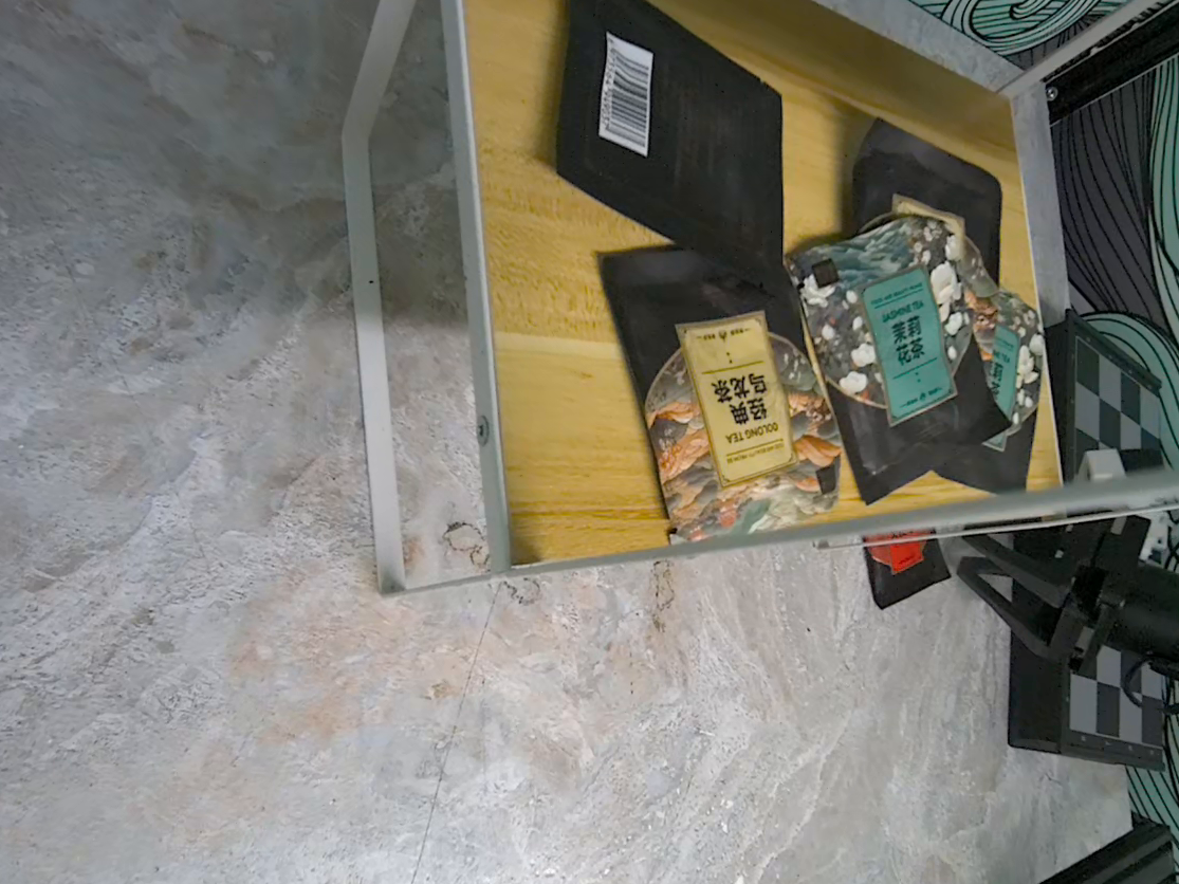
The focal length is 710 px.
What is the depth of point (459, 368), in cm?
35.4
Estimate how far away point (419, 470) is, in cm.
33.9
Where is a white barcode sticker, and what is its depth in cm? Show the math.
Location: (625, 84)
Edges: (623, 146), (630, 42)
Size in the image = √((630 − 623)² + (146 − 42)²) = 104 px
True size ≈ 3.3 cm
Depth = focal length × true size ÷ size in the image = 710 × 3.3 ÷ 104 = 22.5 cm
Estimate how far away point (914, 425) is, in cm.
27.8
